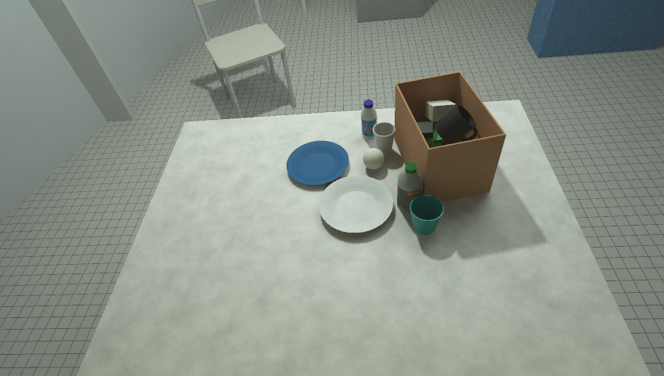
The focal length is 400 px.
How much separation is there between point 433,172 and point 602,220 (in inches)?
55.02

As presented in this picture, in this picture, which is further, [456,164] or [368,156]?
[368,156]

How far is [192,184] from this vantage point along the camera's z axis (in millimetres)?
1310

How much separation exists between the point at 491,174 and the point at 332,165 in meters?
0.479

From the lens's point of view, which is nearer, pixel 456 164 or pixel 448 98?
pixel 456 164

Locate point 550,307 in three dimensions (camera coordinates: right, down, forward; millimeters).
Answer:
(502, 274, 920)

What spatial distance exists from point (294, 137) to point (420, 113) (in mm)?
440

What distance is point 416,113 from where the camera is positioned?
1.286 m

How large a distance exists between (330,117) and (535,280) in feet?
2.799

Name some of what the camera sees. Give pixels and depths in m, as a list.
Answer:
- block (427, 128): 1.182 m
- ball (373, 158): 1.222 m
- bottle (409, 186): 1.063 m
- plate (355, 204): 1.179 m

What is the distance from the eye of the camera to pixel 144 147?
2.699 metres

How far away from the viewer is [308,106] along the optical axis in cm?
282.1

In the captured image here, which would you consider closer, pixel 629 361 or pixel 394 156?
pixel 629 361

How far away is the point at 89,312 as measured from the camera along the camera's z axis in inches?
74.97

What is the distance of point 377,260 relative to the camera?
3.443ft

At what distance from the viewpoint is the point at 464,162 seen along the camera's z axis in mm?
1048

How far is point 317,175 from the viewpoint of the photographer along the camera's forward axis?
4.181 feet

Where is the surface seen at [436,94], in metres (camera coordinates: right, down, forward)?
(0.324, -0.290, 1.242)
